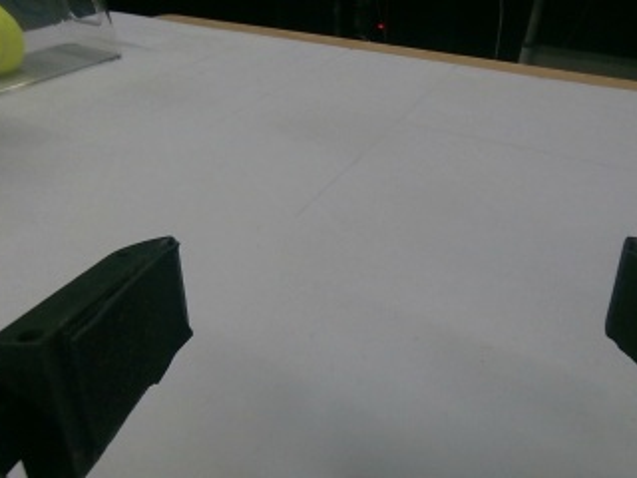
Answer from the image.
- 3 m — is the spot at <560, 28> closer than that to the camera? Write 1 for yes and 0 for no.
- 1
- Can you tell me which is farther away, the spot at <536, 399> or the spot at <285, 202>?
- The spot at <285, 202>
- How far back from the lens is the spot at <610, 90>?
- 0.350 m
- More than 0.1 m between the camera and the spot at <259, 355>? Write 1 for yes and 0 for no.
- 1
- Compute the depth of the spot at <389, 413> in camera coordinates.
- 0.145 m
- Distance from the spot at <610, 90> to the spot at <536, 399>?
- 0.328 m
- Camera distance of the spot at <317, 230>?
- 0.224 m
